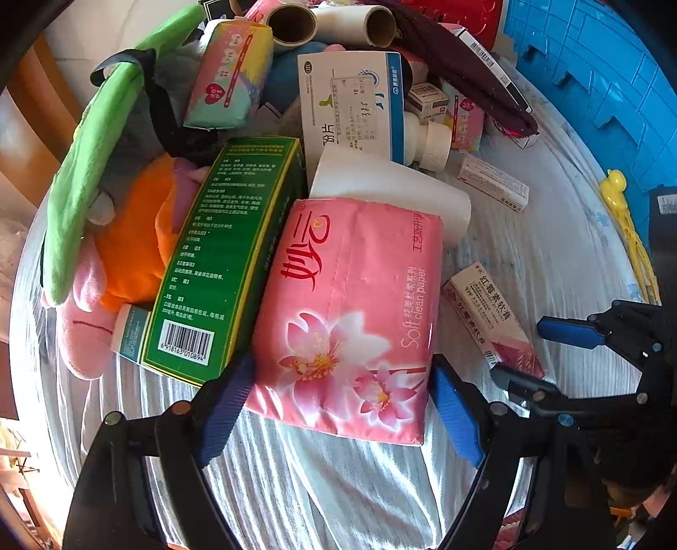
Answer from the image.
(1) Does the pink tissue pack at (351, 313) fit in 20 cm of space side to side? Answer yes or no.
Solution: yes
